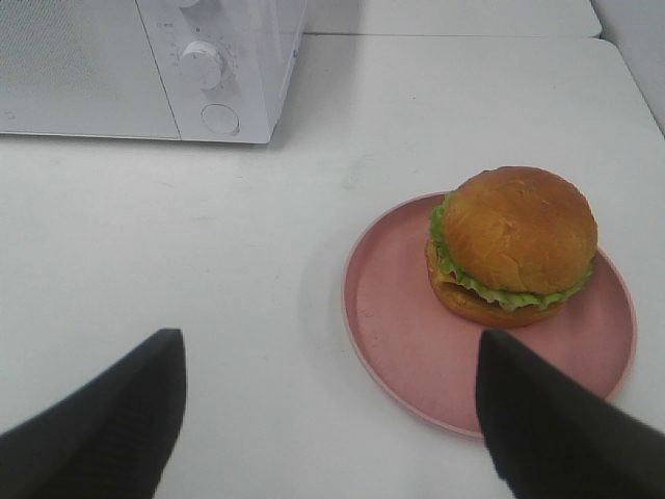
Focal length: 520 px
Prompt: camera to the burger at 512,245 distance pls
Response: 33.3 cm

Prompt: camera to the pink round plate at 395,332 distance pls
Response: 39.4 cm

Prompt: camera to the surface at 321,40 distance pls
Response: 68.4 cm

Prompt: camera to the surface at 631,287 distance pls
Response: 41.8 cm

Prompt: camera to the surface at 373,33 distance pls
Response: 69.2 cm

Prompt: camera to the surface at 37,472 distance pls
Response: 6.3 cm

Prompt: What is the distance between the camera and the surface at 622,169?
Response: 51.1 cm

